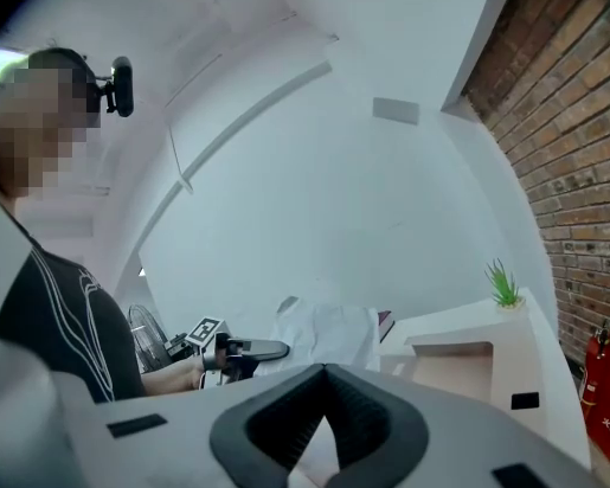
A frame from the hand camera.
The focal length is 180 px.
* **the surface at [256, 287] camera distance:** 1008mm.
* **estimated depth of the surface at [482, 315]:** 267mm.
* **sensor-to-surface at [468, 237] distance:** 630mm.
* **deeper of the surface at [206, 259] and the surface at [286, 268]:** The surface at [206, 259].
